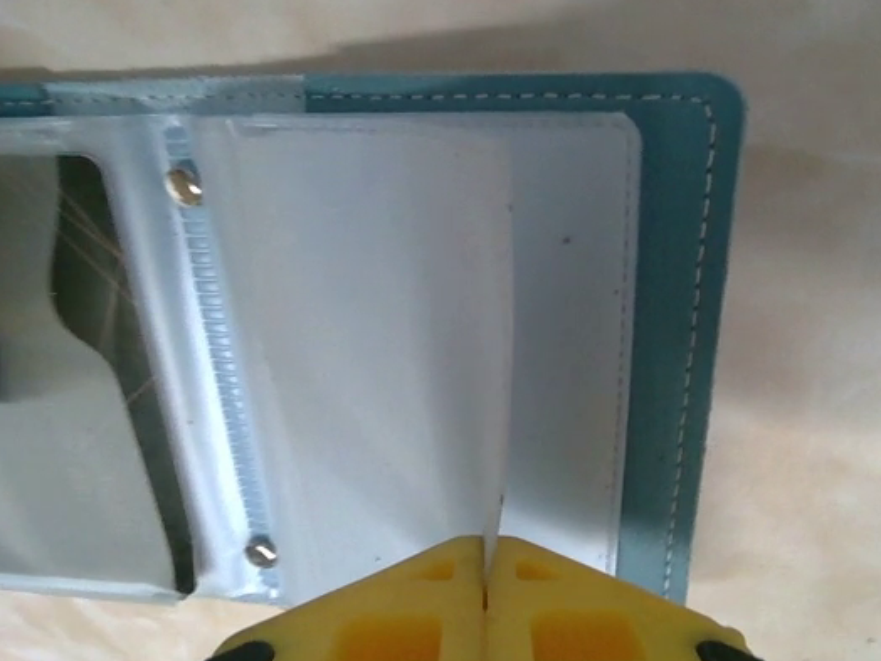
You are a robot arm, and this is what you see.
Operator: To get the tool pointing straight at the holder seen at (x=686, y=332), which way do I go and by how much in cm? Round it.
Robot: Right by 3 cm / up by 2 cm
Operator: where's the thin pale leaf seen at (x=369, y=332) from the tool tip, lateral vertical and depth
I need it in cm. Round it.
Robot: Left by 2 cm / up by 2 cm / forward by 3 cm
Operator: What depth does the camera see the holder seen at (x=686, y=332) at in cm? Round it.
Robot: 11 cm
